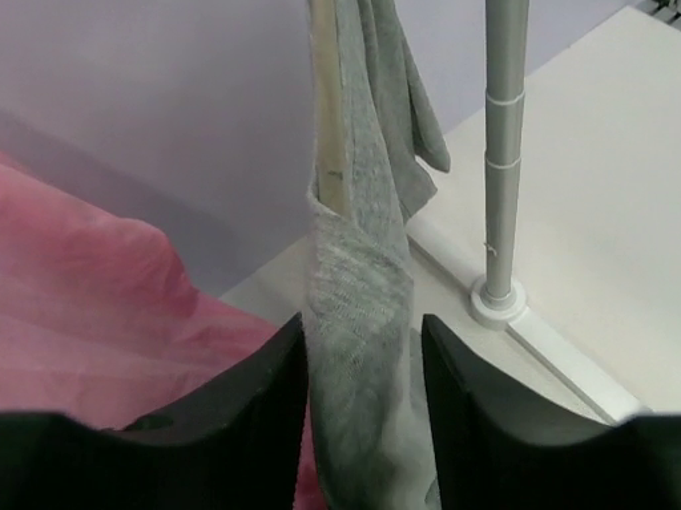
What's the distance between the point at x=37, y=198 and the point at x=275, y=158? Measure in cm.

~28.3 centimeters

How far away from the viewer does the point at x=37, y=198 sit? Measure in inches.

~11.3 inches

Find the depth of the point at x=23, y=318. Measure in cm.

~24.3 centimeters

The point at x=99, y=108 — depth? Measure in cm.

~40.6 centimeters

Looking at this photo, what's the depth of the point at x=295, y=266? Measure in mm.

~634 millimeters

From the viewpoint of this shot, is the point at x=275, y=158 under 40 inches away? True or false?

True

